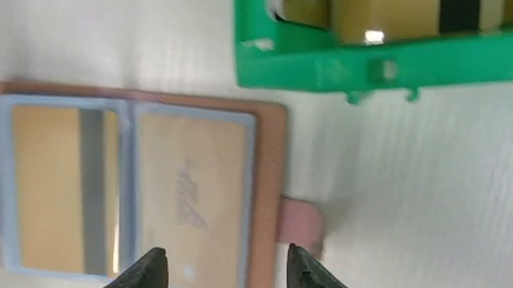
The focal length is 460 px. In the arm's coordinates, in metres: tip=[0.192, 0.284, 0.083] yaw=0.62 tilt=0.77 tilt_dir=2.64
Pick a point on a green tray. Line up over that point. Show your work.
Green tray: pixel (418, 58)
Spot straight below the gripper: (286, 212)
Offset right in the picture ≈ 0.053 m
Offset up in the picture ≈ 0.059 m
Picture right, in the arm's axes = (cos(yaw), sin(yaw)) = (cos(0.62), sin(0.62)) = (0.814, 0.581)
Picture up, in the arm's axes = (-sin(yaw), cos(yaw)) = (-0.581, 0.814)
Move = offset right × picture right + offset up × picture up = 0.053 × (0.814, 0.581) + 0.059 × (-0.581, 0.814) = (0.009, 0.079) m
Goal = tip + move = (0.192, 0.284) + (0.009, 0.079) = (0.201, 0.363) m
Length of the move = √(0.009² + 0.079²) = 0.080 m
Already lined up (within 0.02 m)? 0.080 ≥ 0.02, so no
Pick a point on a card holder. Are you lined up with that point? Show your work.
Card holder: pixel (268, 202)
Spot straight below the gripper: (286, 212)
Offset right in the picture ≈ -0.008 m
Offset up in the picture ≈ 0.004 m
Picture right, in the arm's axes = (cos(yaw), sin(yaw)) = (cos(0.62), sin(0.62)) = (0.814, 0.581)
Picture up, in the arm's axes = (-sin(yaw), cos(yaw)) = (-0.581, 0.814)
Move = offset right × picture right + offset up × picture up = -0.008 × (0.814, 0.581) + 0.004 × (-0.581, 0.814) = (-0.009, -0.001) m
Goal = tip + move = (0.192, 0.284) + (-0.009, -0.001) = (0.183, 0.283) m
Length of the move = √((-0.009)² + (-0.001)²) = 0.009 m
Lined up (within 0.02 m)? 0.009 < 0.02, so yes
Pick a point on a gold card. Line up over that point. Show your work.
Gold card: pixel (198, 190)
Spot straight below the gripper: (286, 212)
Offset right in the picture ≈ -0.040 m
Offset up in the picture ≈ 0.008 m
Picture right, in the arm's axes = (cos(yaw), sin(yaw)) = (cos(0.62), sin(0.62)) = (0.814, 0.581)
Picture up, in the arm's axes = (-sin(yaw), cos(yaw)) = (-0.581, 0.814)
Move = offset right × picture right + offset up × picture up = -0.040 × (0.814, 0.581) + 0.008 × (-0.581, 0.814) = (-0.037, -0.017) m
Goal = tip + move = (0.192, 0.284) + (-0.037, -0.017) = (0.155, 0.267) m
Length of the move = √((-0.037)² + (-0.017)²) = 0.041 m
Already lined up (within 0.02 m)? 0.041 ≥ 0.02, so no
